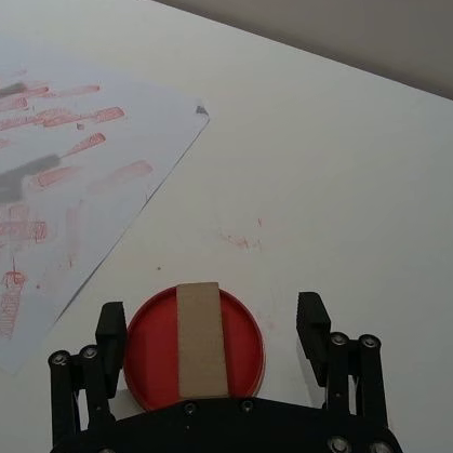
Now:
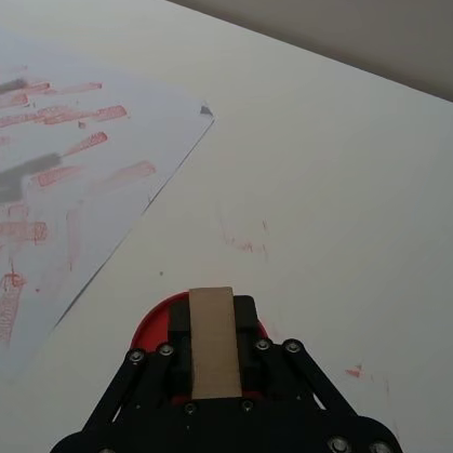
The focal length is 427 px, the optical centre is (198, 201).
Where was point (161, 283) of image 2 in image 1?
[159, 279]
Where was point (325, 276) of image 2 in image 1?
[320, 269]
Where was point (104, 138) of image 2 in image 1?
[102, 139]
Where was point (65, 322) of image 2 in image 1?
[65, 318]
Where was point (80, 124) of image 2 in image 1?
[78, 126]
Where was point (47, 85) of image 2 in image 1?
[45, 89]
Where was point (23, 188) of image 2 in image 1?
[23, 189]
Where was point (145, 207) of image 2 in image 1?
[142, 205]
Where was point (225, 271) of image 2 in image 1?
[221, 266]
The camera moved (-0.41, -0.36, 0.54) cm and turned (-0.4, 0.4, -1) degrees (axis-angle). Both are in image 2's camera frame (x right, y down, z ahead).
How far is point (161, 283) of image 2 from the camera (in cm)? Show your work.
Same point in image 1: (159, 279)
Lens distortion: small
Without the rotation = (159, 279) rotated by (0.4, -0.4, 1) degrees = (155, 275)
Shift in y = 275 - 283 = -8 px, too small to triangulate
Depth by eye ≈ 22.4 cm
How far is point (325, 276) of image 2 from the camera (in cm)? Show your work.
Same point in image 1: (320, 269)
Lens distortion: small
Without the rotation = (320, 269) rotated by (0.4, -0.4, 1) degrees = (315, 268)
Shift in x = 315 - 325 = -10 px
Pixels from centre = 315 - 198 = 117 px
Depth = (focal length × move right - pixels from centre × move ahead) / shift = (427 × (-0.41) - 117 × 0.54) / (-10) = (-175.07 - 63.18) / (-10) = -238.25 / (-10) = 23.8 cm
